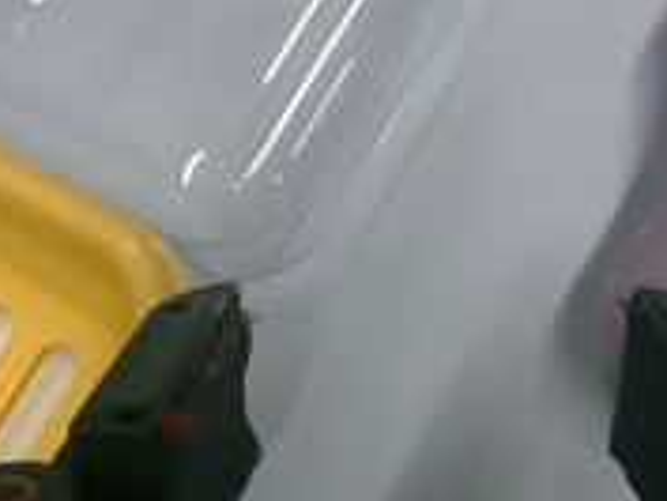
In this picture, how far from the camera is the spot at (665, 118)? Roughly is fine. 17 centimeters.
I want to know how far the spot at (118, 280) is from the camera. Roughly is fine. 15 centimeters.
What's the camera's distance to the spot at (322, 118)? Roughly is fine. 19 centimeters.
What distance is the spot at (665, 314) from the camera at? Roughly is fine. 9 centimeters.
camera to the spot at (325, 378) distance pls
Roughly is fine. 17 centimeters.
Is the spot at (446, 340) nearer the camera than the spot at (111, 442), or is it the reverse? The spot at (111, 442).
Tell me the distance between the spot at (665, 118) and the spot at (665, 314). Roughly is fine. 10 centimeters.
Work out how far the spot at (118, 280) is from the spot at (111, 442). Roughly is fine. 8 centimeters.
